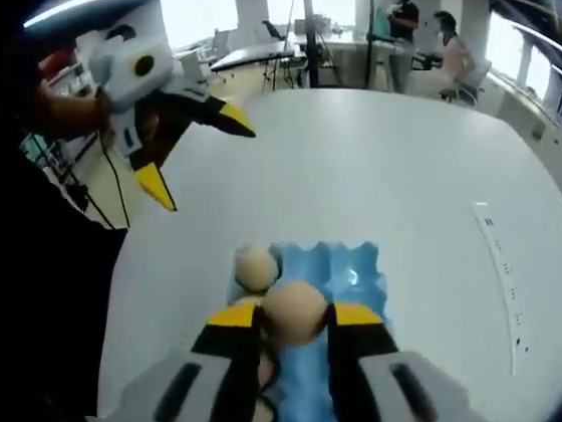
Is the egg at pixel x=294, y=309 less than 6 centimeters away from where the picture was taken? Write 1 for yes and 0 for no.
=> 0
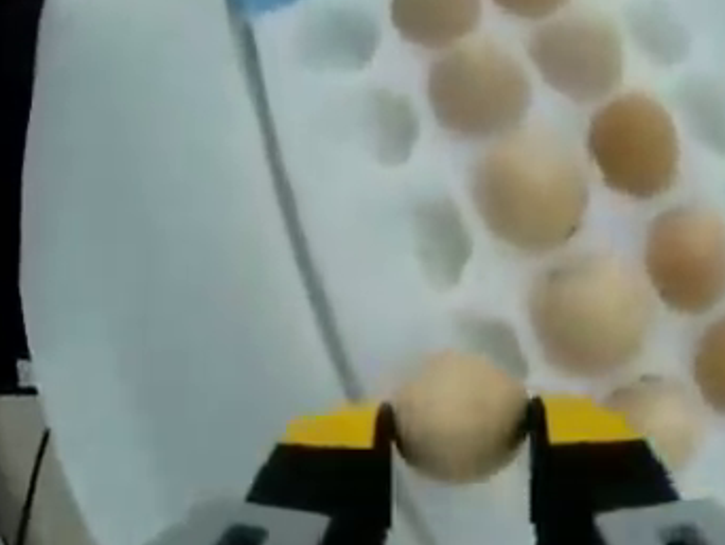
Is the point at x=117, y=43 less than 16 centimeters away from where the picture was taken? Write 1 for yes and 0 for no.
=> 0
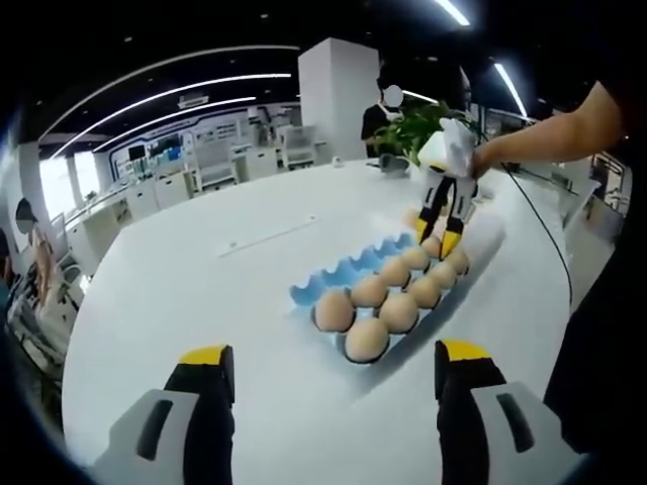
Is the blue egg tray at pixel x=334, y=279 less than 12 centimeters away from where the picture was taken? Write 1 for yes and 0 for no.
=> 0
